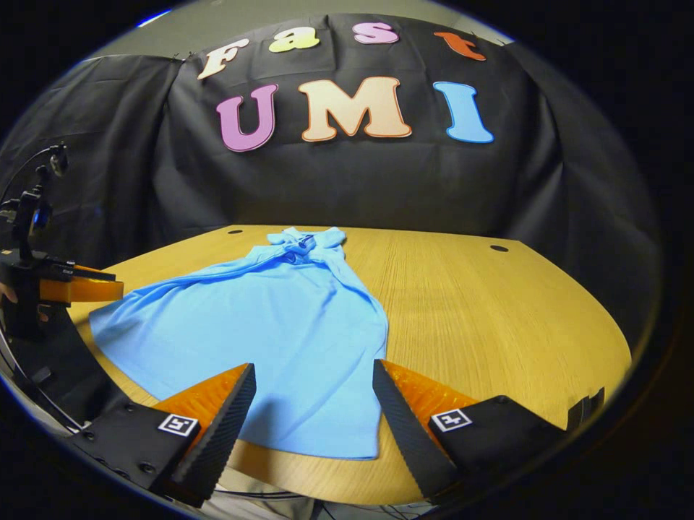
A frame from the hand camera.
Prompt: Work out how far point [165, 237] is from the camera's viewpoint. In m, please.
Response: 0.864 m

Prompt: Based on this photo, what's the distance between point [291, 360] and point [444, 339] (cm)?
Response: 16.3 cm

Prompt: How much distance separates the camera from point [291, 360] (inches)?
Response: 7.8 in

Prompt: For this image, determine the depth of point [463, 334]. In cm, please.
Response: 22.8 cm

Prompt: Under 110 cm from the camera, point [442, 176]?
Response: yes

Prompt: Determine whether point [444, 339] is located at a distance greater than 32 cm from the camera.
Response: no

